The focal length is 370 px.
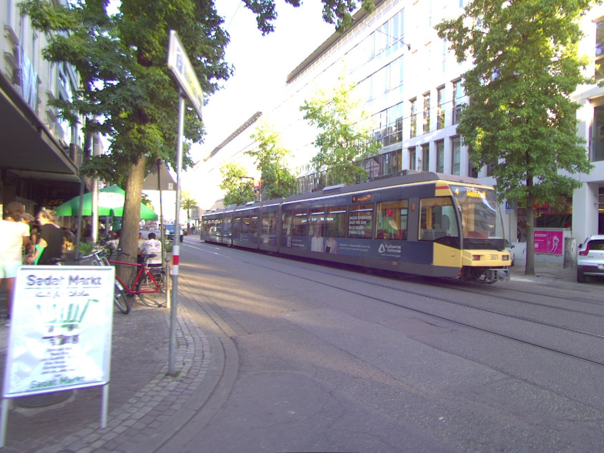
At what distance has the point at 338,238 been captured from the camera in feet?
49.1

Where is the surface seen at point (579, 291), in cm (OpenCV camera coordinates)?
(735, 167, 951)

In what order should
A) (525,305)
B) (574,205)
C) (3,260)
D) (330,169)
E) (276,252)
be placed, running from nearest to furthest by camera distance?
(3,260)
(525,305)
(574,205)
(276,252)
(330,169)

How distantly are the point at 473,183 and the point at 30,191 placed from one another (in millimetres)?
22184

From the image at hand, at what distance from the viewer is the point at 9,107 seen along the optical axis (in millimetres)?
7329

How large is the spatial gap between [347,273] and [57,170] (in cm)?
1213

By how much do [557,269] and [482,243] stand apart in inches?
324

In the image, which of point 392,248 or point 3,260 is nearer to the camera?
point 3,260

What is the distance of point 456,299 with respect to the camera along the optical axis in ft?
27.2

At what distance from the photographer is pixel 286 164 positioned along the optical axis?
41.9 meters

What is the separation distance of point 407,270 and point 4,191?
16663 mm

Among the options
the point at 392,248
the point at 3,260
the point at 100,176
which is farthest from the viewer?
the point at 392,248

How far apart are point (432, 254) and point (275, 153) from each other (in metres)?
32.2

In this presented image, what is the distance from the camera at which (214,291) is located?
9146mm

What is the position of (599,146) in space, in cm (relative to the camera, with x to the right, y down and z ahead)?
(1497, -388, 1810)

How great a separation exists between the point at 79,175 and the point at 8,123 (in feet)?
7.03

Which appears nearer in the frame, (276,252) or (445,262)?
(445,262)

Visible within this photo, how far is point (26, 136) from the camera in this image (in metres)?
9.74

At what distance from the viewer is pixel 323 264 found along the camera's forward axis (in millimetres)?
15875

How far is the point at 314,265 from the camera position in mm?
15258

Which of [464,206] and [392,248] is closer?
[464,206]

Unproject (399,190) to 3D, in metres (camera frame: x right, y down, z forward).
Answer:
(3.11, -1.10, 11.77)

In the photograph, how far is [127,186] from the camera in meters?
7.51
